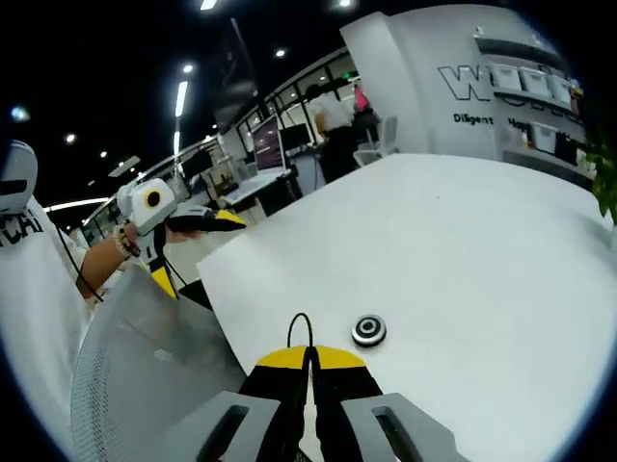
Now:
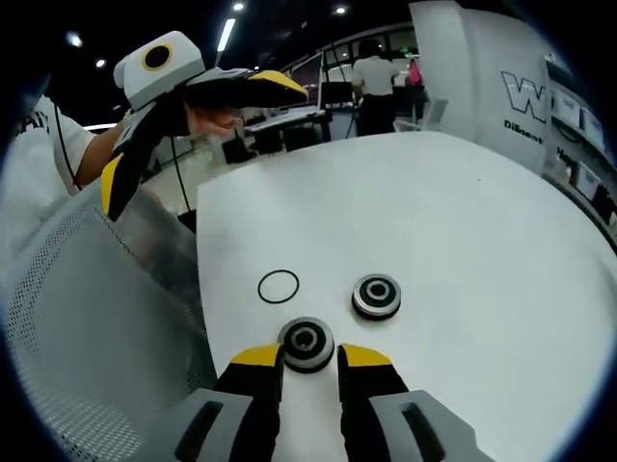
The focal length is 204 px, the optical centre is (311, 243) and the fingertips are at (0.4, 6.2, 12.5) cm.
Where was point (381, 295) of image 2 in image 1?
[370, 329]
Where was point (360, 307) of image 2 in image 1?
[357, 340]
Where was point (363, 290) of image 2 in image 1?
[358, 328]
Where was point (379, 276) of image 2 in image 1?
[367, 316]
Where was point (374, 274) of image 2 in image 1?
[364, 316]
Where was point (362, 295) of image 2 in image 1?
[358, 332]
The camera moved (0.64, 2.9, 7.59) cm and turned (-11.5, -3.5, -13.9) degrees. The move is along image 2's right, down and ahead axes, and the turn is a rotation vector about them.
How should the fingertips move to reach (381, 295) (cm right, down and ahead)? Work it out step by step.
In image 1: (370, 329)
Lens distortion: small
With the camera's turn undone = (370, 329) rotated by (11.5, 3.5, 13.9) degrees = (363, 298)
Shift in x = 363 - 381 = -18 px
Pixels from centre = 363 - 311 = 52 px
Depth = (focal length · move right - pixels from centre · move ahead) / shift = (204 · 0.64 - 52 · 7.59) / (-18) = (130.56 - 394.68) / (-18) = -264.12 / (-18) = 14.7 cm
Right of the camera ≈ 5.4 cm
Down from the camera ≈ 4.0 cm
Offset = (right, down, depth) - fingertips = (5.4, 4.0, 14.7) - (0.4, 6.2, 12.5) = (5.0, -2.2, 2.2) cm
Would the fingertips close on that exact spot? no
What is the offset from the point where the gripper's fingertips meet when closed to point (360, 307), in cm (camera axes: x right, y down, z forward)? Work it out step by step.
In image 1: (357, 340)
Lens distortion: too large to triangulate
Depth by eye ≈ 15.7 cm
Right of the camera ≈ 4.0 cm
Down from the camera ≈ 5.2 cm
Offset = (right, down, depth) - fingertips = (4.0, 5.2, 15.7) - (0.4, 6.2, 12.5) = (3.6, -1.0, 3.2) cm
Would the fingertips close on that exact spot? no
